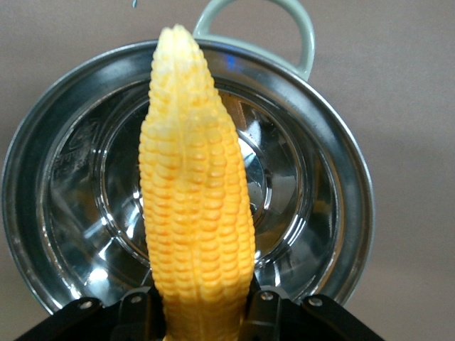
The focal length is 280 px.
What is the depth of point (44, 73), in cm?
28.2
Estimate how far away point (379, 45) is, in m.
0.266
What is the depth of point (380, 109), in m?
0.284
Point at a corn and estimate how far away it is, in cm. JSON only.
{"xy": [195, 213], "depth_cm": 10.6}
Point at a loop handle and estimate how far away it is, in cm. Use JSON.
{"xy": [260, 28], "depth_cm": 26.5}
